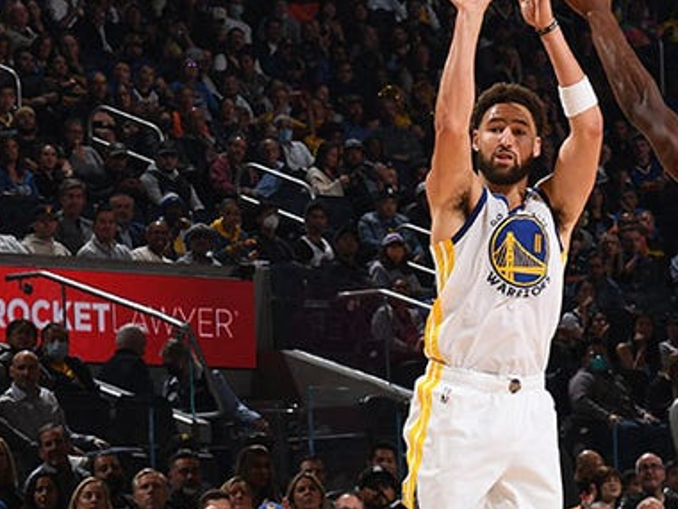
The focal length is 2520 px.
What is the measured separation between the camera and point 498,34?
2692 centimetres

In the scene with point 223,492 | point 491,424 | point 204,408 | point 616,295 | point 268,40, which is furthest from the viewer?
point 268,40

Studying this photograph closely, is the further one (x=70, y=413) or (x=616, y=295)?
(x=616, y=295)

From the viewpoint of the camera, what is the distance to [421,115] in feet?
82.6

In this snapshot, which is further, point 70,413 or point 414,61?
point 414,61

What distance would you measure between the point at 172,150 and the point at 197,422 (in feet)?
17.2

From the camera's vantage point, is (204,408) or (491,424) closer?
(491,424)

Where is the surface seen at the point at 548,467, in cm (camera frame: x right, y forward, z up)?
(71, 849, -72)

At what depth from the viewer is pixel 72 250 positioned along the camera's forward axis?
1882 centimetres

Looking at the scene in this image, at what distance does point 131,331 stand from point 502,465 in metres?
9.53

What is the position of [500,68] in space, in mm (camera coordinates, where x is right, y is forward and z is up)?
(1666, 26061, 1914)

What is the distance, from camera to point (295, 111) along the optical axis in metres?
24.0

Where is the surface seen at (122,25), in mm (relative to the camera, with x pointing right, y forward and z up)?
(-2066, 24366, 2179)

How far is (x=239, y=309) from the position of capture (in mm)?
19255

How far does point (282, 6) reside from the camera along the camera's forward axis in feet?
84.4

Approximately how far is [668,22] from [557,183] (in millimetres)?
20748

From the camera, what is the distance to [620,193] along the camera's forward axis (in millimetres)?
24297

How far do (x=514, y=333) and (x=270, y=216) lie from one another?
12269 mm

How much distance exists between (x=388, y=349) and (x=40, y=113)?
4539mm

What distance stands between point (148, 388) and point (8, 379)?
1604 mm

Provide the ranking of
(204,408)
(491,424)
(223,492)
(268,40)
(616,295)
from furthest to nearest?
(268,40) > (616,295) > (204,408) > (223,492) > (491,424)

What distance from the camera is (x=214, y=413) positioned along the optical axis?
674 inches

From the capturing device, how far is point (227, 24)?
24925 millimetres
